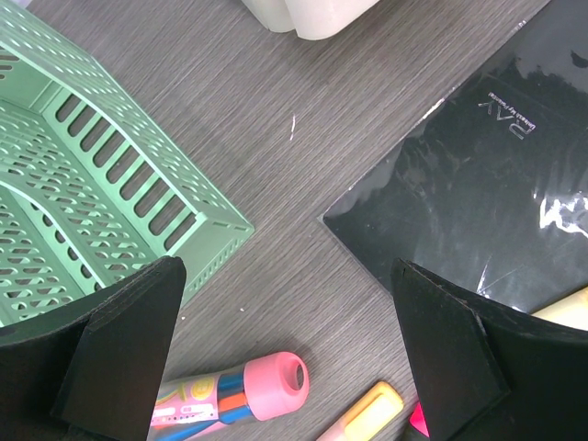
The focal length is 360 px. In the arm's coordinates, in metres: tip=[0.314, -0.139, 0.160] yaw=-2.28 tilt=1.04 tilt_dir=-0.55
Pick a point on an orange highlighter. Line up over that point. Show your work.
Orange highlighter: at (380, 404)
Where the gripper would land: (335, 270)
Gap right in the picture ≈ 0.032 m
Gap up in the picture ≈ -0.096 m
Picture right, in the arm's axes = (cos(yaw), sin(yaw)) = (cos(-2.28), sin(-2.28)) = (-0.651, -0.759)
Picture up, in the arm's axes = (-sin(yaw), cos(yaw)) = (0.759, -0.651)
Move = gap right × picture right + gap up × picture up = 0.032 × (-0.651, -0.759) + (-0.096) × (0.759, -0.651) = (-0.094, 0.038) m
Goal = tip + move = (0.314, -0.139) + (-0.094, 0.038) = (0.220, -0.101) m
Distance to move = √((-0.094)² + 0.038²) = 0.101 m
Lined up before the move (within 0.02 m)? 0.101 ≥ 0.02, so no
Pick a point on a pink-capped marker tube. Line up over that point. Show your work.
Pink-capped marker tube: at (266, 388)
Where the gripper would land: (335, 270)
Gap right in the picture ≈ -0.044 m
Gap up in the picture ≈ -0.081 m
Picture right, in the arm's axes = (cos(yaw), sin(yaw)) = (cos(-2.28), sin(-2.28)) = (-0.651, -0.759)
Picture up, in the arm's axes = (-sin(yaw), cos(yaw)) = (0.759, -0.651)
Move = gap right × picture right + gap up × picture up = -0.044 × (-0.651, -0.759) + (-0.081) × (0.759, -0.651) = (-0.033, 0.086) m
Goal = tip + move = (0.314, -0.139) + (-0.033, 0.086) = (0.281, -0.053) m
Distance to move = √((-0.033)² + 0.086²) = 0.092 m
Lined up before the move (within 0.02 m)? 0.092 ≥ 0.02, so no
